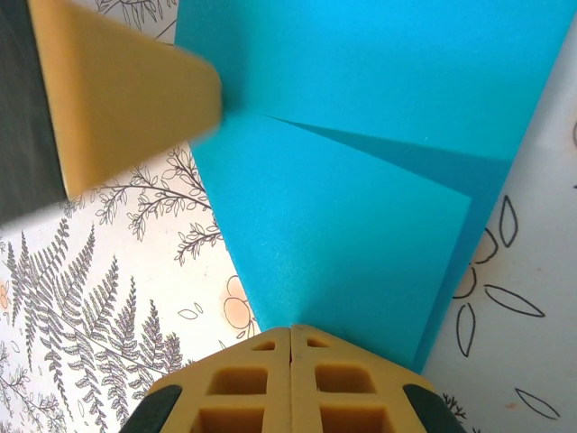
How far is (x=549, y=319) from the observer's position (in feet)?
0.212

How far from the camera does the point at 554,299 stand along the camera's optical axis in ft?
0.210

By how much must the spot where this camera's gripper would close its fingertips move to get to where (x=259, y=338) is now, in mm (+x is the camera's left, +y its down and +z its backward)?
(8, -5, 10)

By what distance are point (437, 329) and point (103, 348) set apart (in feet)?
0.451

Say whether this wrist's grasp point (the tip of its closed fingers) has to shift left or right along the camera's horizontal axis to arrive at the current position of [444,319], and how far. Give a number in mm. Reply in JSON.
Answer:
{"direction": "right", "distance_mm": 32}

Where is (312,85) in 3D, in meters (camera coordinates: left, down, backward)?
(-0.005, -0.031, -0.084)

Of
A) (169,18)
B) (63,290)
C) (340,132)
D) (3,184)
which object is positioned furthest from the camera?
(63,290)

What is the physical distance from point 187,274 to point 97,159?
0.061 meters

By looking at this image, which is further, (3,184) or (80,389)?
(80,389)

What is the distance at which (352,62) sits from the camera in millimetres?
77

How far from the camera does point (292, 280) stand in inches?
3.70

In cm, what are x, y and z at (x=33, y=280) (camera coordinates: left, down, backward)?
(13.1, 3.3, -18.0)

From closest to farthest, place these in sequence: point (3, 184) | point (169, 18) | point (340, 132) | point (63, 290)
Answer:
point (3, 184)
point (340, 132)
point (169, 18)
point (63, 290)

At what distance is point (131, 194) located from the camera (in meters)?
0.128

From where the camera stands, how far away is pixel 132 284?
0.438ft

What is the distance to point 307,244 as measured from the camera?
0.090 meters

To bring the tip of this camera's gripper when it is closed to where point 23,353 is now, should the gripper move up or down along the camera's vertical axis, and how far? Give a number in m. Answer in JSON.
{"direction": "down", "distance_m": 0.042}

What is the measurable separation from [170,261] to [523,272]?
0.100 meters

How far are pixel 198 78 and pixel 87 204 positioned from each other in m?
0.093

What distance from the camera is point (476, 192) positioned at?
6.8 centimetres

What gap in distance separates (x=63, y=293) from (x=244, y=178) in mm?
123

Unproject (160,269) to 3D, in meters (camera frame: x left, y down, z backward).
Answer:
(0.045, 0.019, -0.124)

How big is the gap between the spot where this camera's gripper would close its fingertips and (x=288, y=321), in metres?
0.006

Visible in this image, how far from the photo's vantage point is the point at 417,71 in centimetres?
7.1

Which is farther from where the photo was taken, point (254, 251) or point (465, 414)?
point (254, 251)

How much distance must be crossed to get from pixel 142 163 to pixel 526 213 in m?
0.075

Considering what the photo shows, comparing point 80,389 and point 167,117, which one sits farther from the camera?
point 80,389
